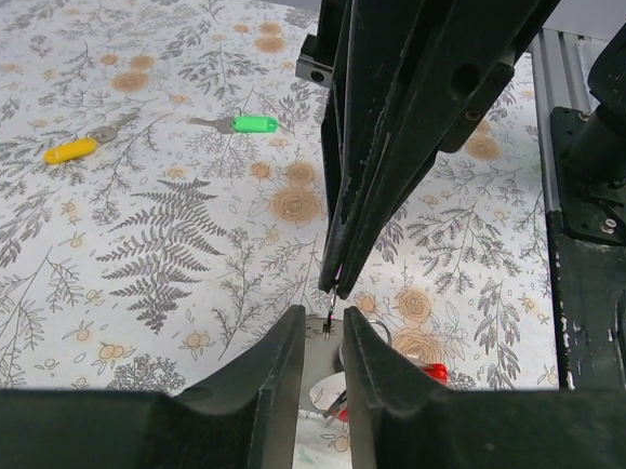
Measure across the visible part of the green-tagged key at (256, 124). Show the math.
Actual span ≈ 4.6 cm
Edges: (232, 124), (277, 124)
Span in the image = 277 - 232 = 45 px
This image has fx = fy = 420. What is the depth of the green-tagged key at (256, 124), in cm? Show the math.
Depth = focal length · actual span / span in the image = 420 · 4.6 / 45 = 42.9 cm
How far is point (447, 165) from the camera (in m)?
0.434
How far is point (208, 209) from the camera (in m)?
0.377
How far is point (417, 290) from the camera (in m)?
0.345
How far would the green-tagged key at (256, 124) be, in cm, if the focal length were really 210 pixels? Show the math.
Depth = focal length · actual span / span in the image = 210 · 4.6 / 45 = 21.5 cm
